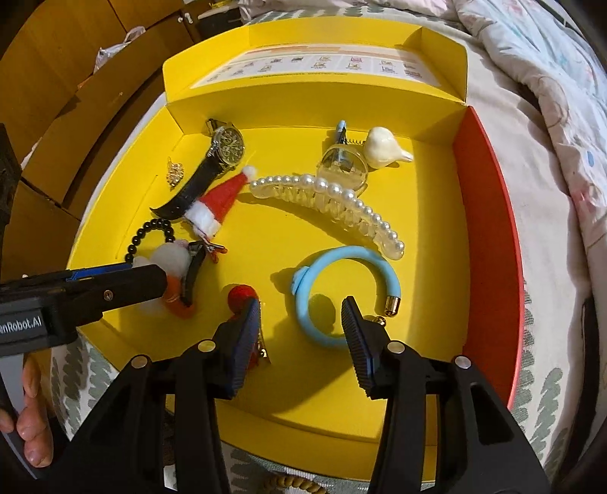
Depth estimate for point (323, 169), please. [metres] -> 0.152 metres
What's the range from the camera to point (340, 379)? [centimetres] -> 11.9 centimetres
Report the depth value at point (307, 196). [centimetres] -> 14.7 centimetres
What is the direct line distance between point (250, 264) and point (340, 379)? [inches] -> 3.8 inches
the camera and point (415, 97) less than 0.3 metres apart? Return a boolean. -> true
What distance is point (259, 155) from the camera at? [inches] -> 8.2 inches
